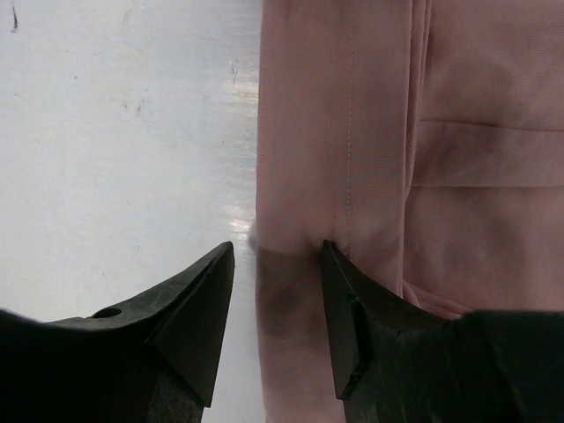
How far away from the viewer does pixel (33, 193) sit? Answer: About 186 mm
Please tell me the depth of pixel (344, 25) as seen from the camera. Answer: About 129 mm
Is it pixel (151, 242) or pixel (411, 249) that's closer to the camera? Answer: Pixel (411, 249)
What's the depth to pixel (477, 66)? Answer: About 121 mm
